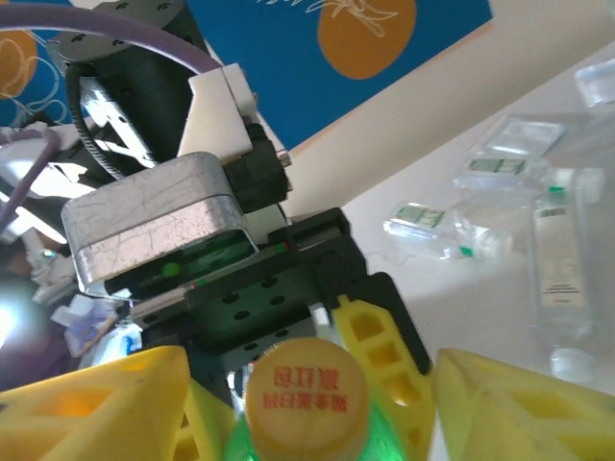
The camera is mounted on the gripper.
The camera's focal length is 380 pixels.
Which is farther from the spot the photo was taken from, the yellow cap at (306, 389) or point (367, 251)?
a. point (367, 251) b. the yellow cap at (306, 389)
-> a. point (367, 251)
Which sits in front relative to the camera, point (598, 398) or point (571, 81)?
a. point (598, 398) b. point (571, 81)
-> a. point (598, 398)
is point (337, 292) more distant from the lens than point (284, 115)
a. No b. Yes
-> a. No
